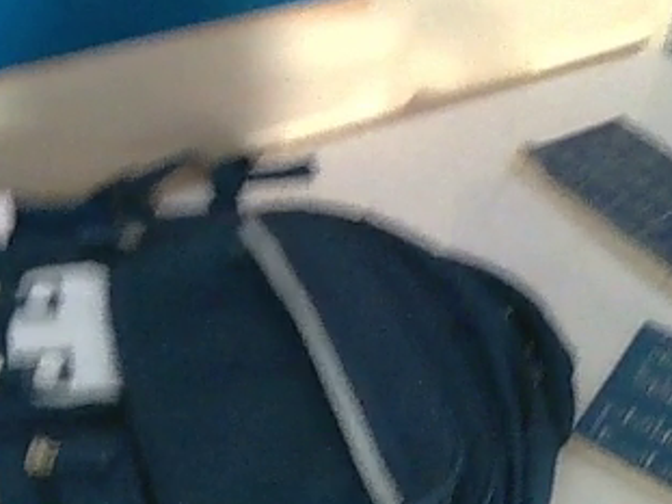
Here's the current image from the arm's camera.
nearer of the spot at (256, 459) and the spot at (560, 141) = The spot at (256, 459)
farther from viewpoint the spot at (644, 78) vs the spot at (52, 37) = The spot at (644, 78)
the spot at (558, 148) camera depth = 73.1 cm
Euclidean the spot at (290, 11)–the spot at (560, 141) = 25.8 cm
measured depth of the spot at (290, 11) = 65.3 cm
estimated 3D distance, the spot at (52, 37) to the spot at (325, 130) = 25.9 cm
the spot at (325, 130) distance from lens = 74.8 cm
